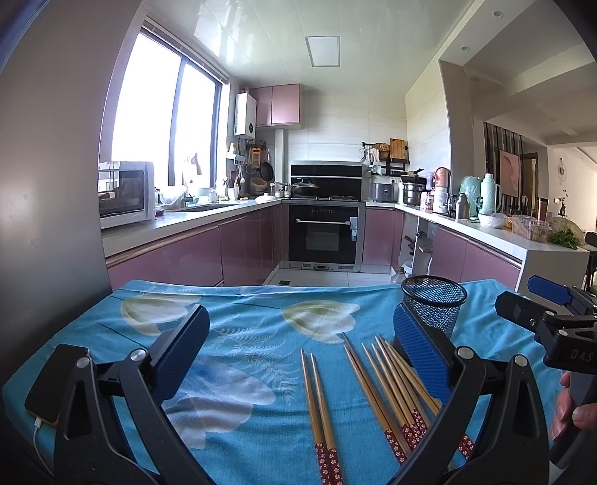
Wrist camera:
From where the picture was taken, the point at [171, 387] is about 6.4 cm away.
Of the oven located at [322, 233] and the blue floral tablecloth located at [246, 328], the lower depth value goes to the blue floral tablecloth.
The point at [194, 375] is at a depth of 21.8 cm.
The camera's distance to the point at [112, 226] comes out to 64.1 cm.
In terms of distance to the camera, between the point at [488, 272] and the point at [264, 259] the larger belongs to the point at [264, 259].
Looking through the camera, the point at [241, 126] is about 234.1 cm away.
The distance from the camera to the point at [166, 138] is 147.6 cm.
